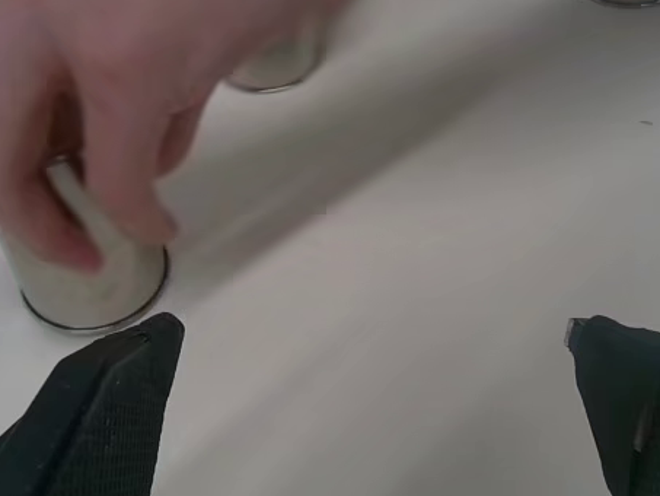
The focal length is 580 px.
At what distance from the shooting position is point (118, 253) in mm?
218

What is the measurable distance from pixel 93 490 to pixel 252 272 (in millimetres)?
190

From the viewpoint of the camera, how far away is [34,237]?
7.23 inches

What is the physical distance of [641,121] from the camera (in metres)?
0.290

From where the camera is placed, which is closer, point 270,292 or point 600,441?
point 600,441

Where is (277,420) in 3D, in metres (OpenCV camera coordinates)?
(-0.019, 0.064, 0.208)

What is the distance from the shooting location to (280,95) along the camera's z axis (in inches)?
12.61

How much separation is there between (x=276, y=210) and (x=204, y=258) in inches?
1.60

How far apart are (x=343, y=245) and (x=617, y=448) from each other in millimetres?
180

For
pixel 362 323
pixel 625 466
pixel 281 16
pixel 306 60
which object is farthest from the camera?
pixel 306 60

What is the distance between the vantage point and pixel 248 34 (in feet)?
0.493

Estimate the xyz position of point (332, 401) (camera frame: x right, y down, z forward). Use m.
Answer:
(0.001, 0.057, 0.211)

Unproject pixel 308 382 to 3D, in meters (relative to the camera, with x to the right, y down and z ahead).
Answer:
(-0.008, 0.052, 0.217)

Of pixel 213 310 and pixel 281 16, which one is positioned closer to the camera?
pixel 281 16

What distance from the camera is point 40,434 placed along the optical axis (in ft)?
0.205

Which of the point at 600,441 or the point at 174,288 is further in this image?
the point at 174,288

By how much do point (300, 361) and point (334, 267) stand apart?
0.047 metres

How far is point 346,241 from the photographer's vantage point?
0.849 ft

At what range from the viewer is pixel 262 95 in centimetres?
32.2

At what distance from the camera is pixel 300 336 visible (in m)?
0.231

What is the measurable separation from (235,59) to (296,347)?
0.116m

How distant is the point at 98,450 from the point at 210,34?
110mm

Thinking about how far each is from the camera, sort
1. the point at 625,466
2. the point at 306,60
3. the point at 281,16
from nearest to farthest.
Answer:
the point at 625,466 → the point at 281,16 → the point at 306,60
